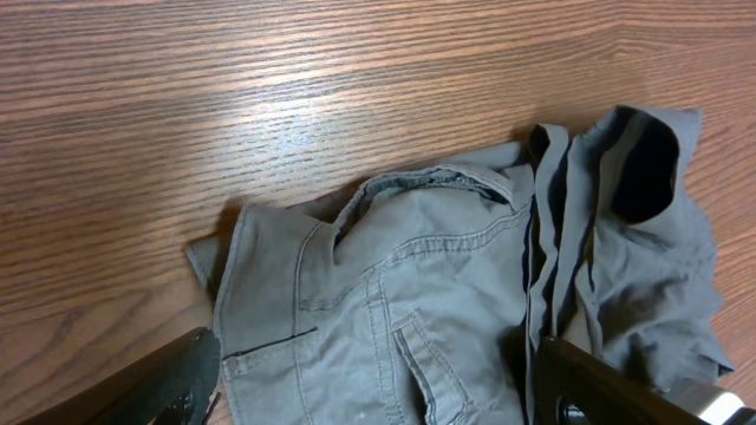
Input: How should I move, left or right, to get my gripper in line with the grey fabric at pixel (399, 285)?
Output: For the grey fabric at pixel (399, 285), it's right.
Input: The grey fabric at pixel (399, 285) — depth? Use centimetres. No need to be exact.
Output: Approximately 22 cm.
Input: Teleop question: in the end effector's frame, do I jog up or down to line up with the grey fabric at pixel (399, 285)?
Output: Go down.
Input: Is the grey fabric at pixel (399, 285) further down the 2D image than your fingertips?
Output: No.
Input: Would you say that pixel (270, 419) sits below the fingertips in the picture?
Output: Yes.
